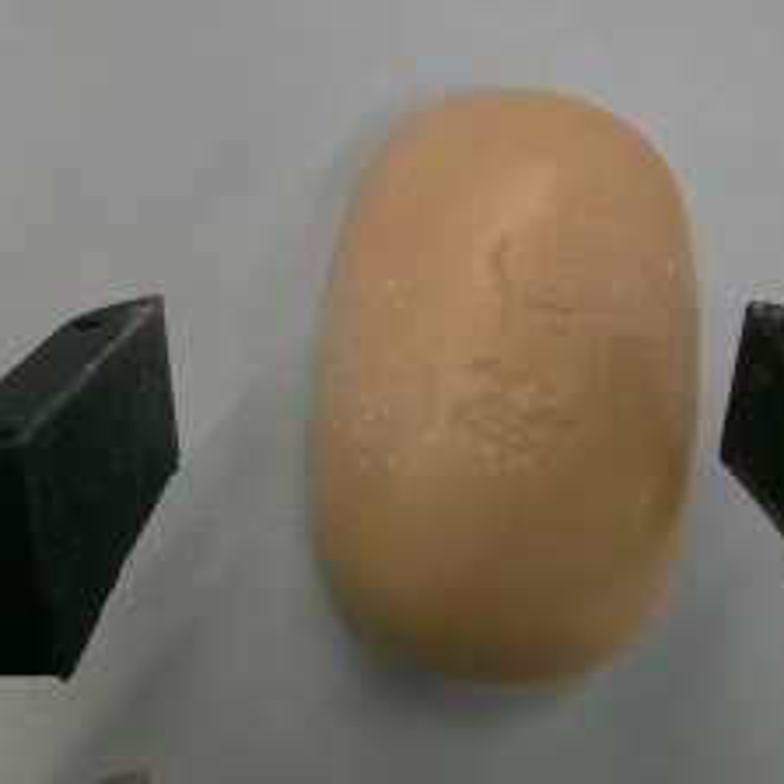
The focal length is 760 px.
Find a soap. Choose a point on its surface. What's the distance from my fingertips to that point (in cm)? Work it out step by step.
Where the fingertips would meet: at (436, 331), depth ≈ 10.8 cm
Soap: at (502, 414), depth ≈ 10.5 cm
Ahead = object depth - fingertip depth = 10.5 - 10.8 = -0.3 cm
Right of the fingertips ≈ 0.9 cm
Down from the fingertips ≈ 1.2 cm
Distance = sqrt(ahead^2 + right^2 + down^2) = sqrt((-0.3)^2 + 0.9^2 + 1.2^2) = 1.5 cm
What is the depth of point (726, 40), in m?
0.149
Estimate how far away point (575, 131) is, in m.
0.117
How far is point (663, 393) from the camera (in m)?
0.109
